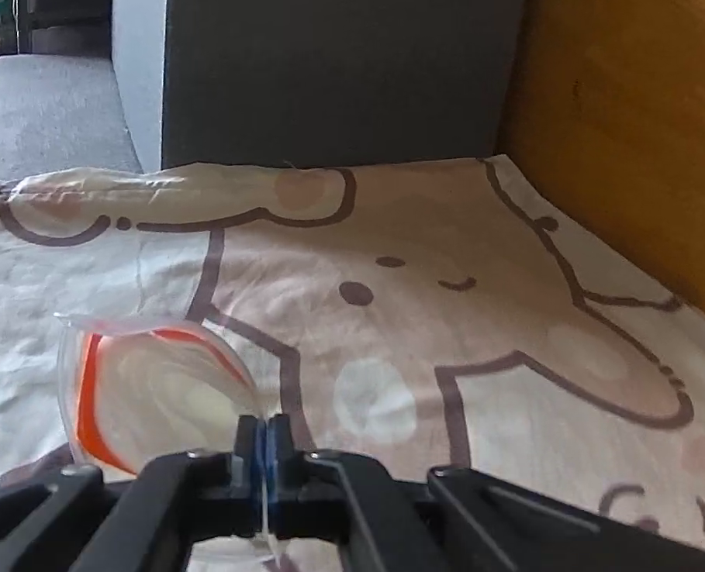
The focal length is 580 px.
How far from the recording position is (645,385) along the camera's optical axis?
352 millimetres

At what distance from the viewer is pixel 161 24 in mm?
397

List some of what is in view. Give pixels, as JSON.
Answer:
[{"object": "clear zip bag", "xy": [163, 391]}]

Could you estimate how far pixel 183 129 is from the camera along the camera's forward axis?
1.446ft

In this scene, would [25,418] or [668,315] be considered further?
[668,315]

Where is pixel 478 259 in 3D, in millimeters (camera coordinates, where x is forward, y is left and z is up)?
(458, -102, 21)

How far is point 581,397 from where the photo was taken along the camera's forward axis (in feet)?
1.099

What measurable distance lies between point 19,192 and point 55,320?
146 millimetres

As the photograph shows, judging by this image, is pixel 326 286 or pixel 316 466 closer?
pixel 316 466

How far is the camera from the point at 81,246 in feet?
1.232

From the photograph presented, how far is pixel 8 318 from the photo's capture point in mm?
300

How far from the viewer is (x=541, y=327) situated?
0.393m

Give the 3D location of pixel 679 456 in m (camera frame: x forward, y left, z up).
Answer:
(0.299, -0.201, -0.101)

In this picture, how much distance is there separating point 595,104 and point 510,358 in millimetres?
278

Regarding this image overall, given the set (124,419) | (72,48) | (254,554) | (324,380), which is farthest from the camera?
(72,48)

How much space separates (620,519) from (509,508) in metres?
0.228

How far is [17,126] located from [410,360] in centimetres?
56.0

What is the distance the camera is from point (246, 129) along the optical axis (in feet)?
1.517
